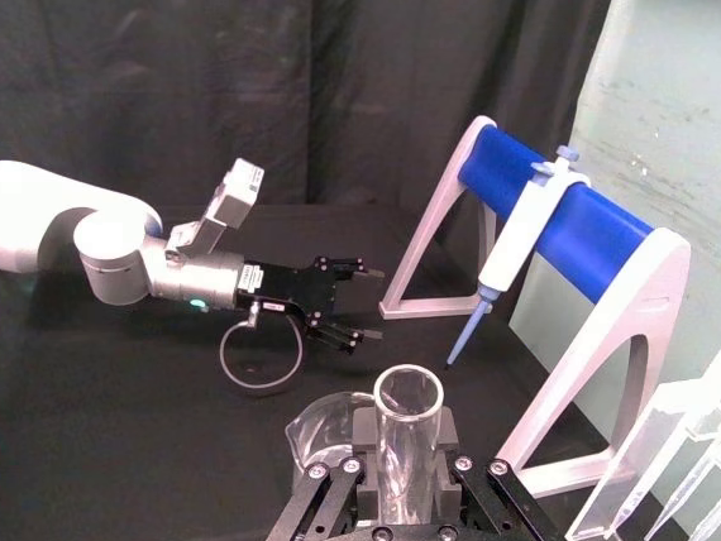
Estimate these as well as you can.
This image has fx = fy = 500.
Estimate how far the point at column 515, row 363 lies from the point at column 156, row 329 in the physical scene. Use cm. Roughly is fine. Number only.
44
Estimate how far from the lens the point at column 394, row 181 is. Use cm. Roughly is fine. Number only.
97
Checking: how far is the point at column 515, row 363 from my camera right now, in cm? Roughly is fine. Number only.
63
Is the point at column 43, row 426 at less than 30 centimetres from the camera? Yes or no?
no
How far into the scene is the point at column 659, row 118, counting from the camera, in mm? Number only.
762
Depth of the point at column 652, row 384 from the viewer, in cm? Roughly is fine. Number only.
41
